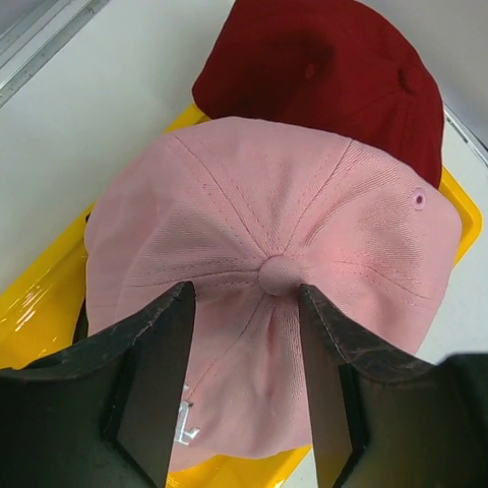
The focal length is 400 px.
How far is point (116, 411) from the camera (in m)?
0.074
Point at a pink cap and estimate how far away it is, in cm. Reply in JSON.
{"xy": [248, 208], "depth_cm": 15.0}
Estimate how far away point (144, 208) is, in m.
0.164
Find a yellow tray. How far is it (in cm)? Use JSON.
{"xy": [26, 324], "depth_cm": 30.5}
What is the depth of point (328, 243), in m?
0.160
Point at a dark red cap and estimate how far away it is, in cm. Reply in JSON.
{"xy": [324, 65], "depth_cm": 21.8}
